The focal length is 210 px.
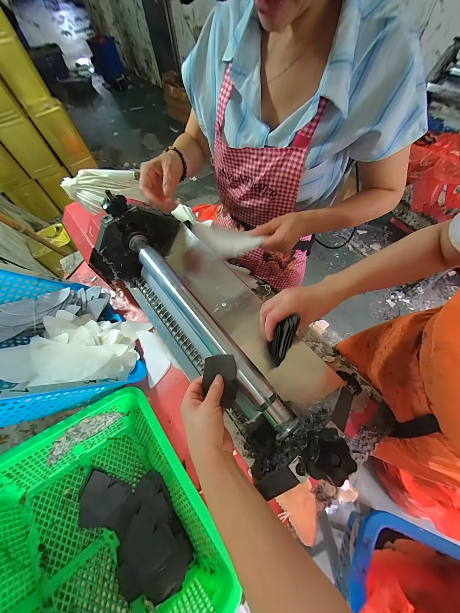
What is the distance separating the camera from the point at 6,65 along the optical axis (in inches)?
39.78

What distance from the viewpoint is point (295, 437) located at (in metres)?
0.271

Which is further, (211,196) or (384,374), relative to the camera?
(211,196)

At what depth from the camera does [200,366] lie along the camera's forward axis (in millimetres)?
403

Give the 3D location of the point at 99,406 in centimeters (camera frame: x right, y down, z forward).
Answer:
(-26.7, 20.5, 43.4)

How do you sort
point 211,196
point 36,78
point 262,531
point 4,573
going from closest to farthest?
point 262,531 → point 4,573 → point 36,78 → point 211,196

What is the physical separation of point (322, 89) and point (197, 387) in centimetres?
45.8

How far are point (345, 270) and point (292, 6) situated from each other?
330 mm

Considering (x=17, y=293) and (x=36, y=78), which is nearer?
(x=17, y=293)

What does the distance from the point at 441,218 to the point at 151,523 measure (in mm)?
1860

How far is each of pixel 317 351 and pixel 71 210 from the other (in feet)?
2.349

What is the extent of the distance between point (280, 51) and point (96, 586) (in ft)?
2.938

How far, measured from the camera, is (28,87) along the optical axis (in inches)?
43.19

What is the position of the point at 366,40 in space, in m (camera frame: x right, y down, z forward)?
(0.179, -0.351, 0.279)

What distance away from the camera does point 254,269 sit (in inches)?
25.07

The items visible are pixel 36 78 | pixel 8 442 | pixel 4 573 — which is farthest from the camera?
pixel 36 78

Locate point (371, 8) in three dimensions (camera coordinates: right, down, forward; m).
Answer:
(0.178, -0.375, 0.266)

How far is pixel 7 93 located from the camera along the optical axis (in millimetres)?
1002

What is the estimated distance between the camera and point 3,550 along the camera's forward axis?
0.321 metres

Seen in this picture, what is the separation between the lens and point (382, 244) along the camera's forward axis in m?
1.521

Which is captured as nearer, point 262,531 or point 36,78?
point 262,531

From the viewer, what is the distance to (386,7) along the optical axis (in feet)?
0.876

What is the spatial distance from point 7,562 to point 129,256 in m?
0.530
